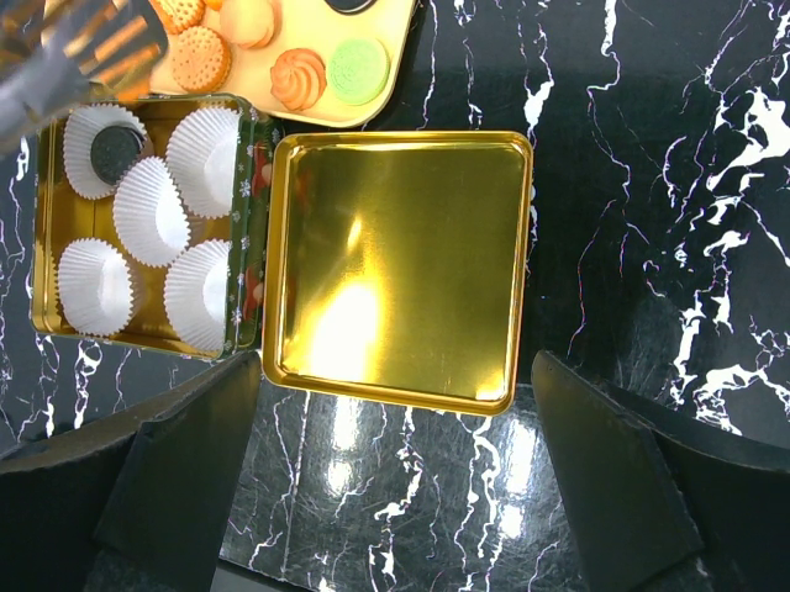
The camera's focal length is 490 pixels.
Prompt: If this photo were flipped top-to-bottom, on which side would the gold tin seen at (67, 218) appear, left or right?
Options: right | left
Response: left

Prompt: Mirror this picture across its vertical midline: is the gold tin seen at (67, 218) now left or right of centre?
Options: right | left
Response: right

